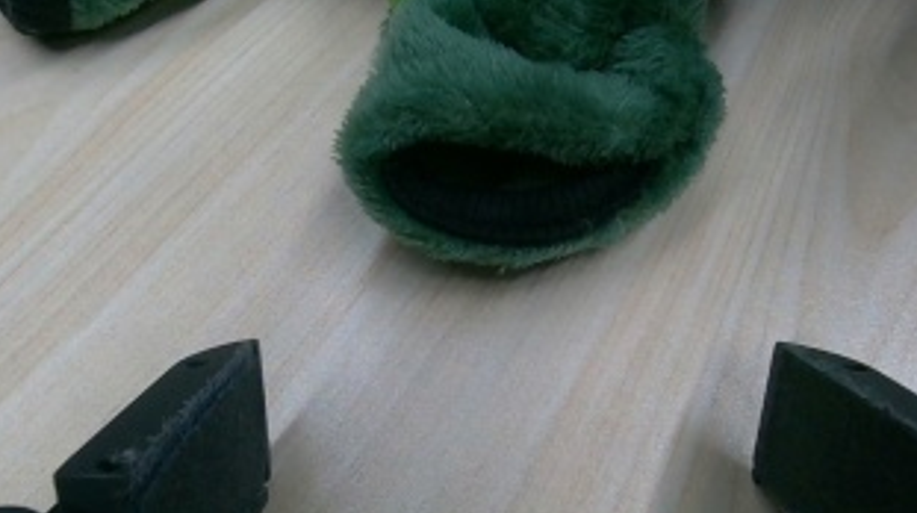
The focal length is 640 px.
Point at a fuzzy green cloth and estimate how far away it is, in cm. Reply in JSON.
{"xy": [532, 122], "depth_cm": 10.3}
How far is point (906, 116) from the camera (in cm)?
14.2
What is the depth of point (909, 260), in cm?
12.3
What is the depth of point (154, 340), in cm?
11.5
